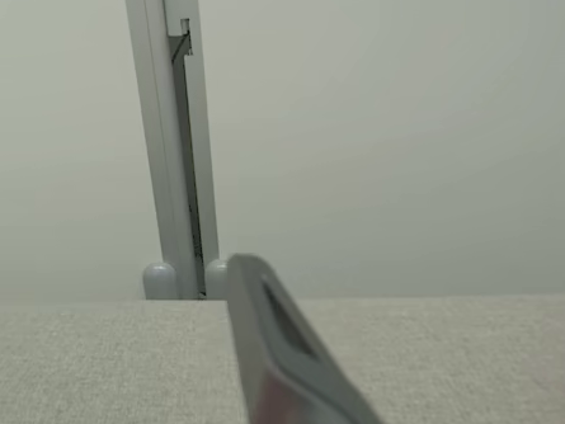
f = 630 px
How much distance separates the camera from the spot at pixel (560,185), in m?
0.668 m
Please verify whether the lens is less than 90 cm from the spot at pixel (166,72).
yep
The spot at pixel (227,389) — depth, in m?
0.314 m
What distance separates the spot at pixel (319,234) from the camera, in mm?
688 mm
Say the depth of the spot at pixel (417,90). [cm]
62.8 cm
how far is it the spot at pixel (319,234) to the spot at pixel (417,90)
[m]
0.169 m
